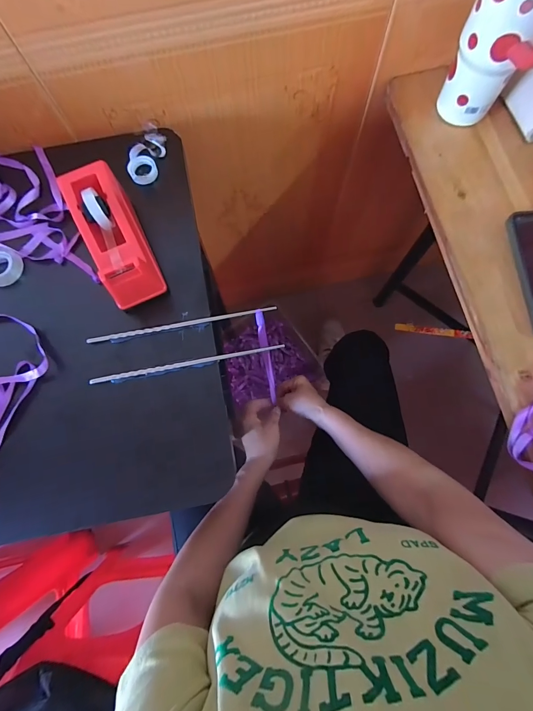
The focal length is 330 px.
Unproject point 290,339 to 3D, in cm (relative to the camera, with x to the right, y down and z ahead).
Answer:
(7.9, -5.2, 111.0)

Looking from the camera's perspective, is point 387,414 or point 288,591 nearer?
point 288,591

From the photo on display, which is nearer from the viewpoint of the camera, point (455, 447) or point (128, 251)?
point (128, 251)

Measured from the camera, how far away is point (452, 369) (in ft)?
2.55

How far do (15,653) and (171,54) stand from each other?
39.30 inches

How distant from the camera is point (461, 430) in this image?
2.546 feet

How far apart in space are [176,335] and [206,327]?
36mm

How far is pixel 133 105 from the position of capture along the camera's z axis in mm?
466

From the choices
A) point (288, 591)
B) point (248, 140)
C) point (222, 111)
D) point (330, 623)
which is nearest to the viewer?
point (330, 623)

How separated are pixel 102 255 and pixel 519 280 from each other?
50.3 cm

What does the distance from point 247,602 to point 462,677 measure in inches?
6.37

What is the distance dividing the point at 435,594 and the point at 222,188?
675 mm

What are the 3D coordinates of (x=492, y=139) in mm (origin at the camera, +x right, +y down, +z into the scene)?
(325, -311, 478)

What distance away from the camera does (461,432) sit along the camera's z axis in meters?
0.78

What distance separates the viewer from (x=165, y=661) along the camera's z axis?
10.89 inches

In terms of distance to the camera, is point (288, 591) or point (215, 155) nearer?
point (288, 591)

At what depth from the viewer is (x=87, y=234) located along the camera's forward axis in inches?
14.20

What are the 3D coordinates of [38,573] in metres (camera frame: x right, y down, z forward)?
(-0.601, 0.575, 0.874)

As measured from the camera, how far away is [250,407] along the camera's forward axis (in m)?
0.59

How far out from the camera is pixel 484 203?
1.483 feet

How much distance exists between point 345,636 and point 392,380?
1.571ft

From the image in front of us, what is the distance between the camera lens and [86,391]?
0.38m

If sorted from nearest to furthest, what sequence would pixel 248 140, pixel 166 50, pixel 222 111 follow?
pixel 166 50 < pixel 222 111 < pixel 248 140
